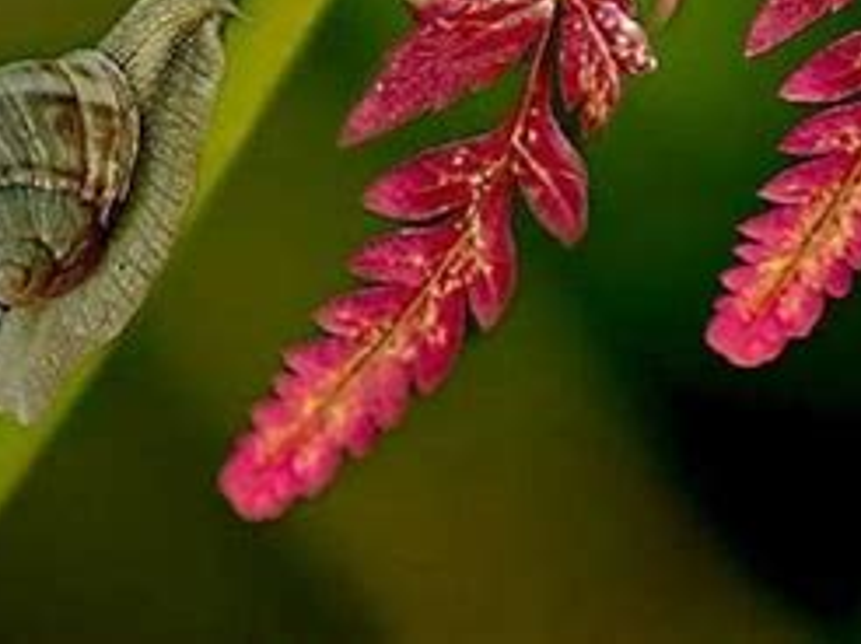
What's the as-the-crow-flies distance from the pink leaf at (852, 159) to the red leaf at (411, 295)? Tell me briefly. I'd say 1.4 inches.
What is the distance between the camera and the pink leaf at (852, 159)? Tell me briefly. It's roughly 15.1 inches from the lens.
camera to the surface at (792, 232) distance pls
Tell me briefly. Maybe 14.9 inches.
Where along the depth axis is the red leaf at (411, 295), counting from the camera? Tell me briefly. 14.8 inches from the camera.
